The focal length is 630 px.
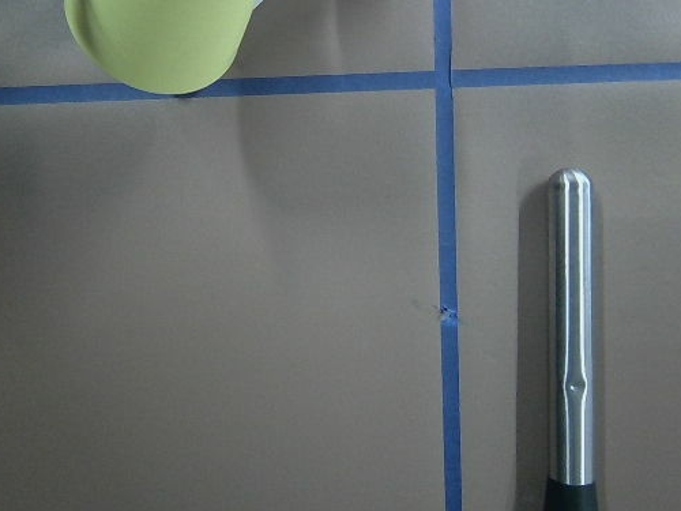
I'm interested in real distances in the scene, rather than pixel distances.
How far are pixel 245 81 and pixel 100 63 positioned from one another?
0.370 feet

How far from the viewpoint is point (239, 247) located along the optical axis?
1.181 ft

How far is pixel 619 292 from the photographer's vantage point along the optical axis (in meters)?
0.37

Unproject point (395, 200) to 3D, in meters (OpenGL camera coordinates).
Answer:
(0.031, 0.031, -0.362)

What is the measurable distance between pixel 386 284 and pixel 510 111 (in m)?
0.12

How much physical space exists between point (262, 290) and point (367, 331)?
0.213ft

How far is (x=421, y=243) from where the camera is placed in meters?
0.36

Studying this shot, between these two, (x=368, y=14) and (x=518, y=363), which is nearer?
(x=368, y=14)

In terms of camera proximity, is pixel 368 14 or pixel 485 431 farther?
pixel 485 431

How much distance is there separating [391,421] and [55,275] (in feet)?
0.69

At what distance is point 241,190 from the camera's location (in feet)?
1.17

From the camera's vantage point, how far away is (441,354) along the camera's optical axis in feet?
1.22

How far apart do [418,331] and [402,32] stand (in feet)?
0.56

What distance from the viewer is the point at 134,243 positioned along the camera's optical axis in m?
0.36

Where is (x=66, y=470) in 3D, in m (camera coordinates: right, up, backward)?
(-0.161, -0.126, -0.368)

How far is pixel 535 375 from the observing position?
37.5cm

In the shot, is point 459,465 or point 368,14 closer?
point 368,14

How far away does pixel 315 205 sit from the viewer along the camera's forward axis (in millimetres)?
360

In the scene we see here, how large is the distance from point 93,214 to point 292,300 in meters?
0.12

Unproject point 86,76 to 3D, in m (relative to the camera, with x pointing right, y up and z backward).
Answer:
(-0.143, 0.100, -0.346)

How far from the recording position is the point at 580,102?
361 millimetres
